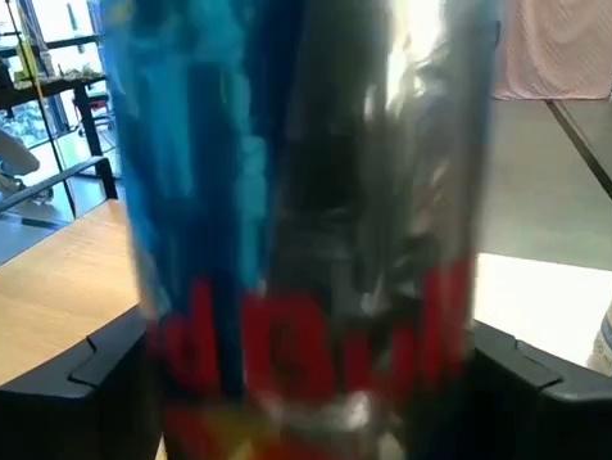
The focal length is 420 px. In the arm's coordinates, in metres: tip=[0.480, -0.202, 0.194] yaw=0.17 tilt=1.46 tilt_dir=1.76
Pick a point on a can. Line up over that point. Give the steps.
Can: at (302, 220)
Spot straight below the gripper: (308, 429)
Gap right in the image ≈ 0.001 m
Gap up in the image ≈ -0.037 m, ignoring height (the point only appears above the landing spot because of the viewpoint)
Image right, in the arm's axes = (cos(yaw), sin(yaw)) = (cos(0.17), sin(0.17)) = (0.986, 0.169)
Image up, in the arm's axes = (-sin(yaw), cos(yaw)) = (-0.169, 0.986)
Move = gap right × image right + gap up × image up = 0.001 × (0.986, 0.169) + (-0.037) × (-0.169, 0.986) = (0.007, -0.036) m
New position = tip + move = (0.480, -0.202) + (0.007, -0.036) = (0.487, -0.238) m
Length of the move = √(0.007² + (-0.036)²) = 0.037 m
Lined up to begin with (within 0.02 m)? 0.037 ≥ 0.02, so no
